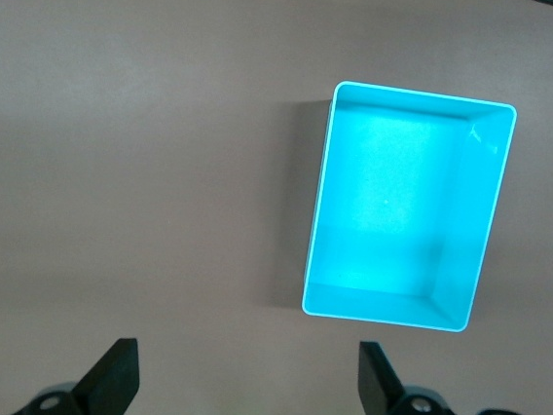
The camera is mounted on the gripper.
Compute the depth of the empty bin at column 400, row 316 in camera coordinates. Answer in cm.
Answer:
56.2 cm
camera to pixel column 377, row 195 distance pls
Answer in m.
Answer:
0.613 m
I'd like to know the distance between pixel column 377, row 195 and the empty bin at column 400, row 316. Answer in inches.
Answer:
7.5 in
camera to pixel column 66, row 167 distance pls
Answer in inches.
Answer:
23.7 in
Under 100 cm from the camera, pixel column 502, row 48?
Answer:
yes
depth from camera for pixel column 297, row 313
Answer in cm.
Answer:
64.2 cm
